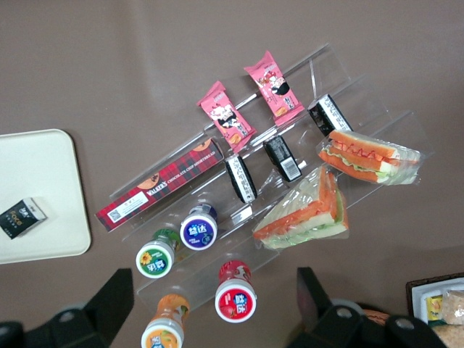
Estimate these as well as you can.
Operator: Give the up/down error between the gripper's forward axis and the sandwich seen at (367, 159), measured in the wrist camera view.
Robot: up 47mm
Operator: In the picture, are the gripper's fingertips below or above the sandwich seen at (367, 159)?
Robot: below
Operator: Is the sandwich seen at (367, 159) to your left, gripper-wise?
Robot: no
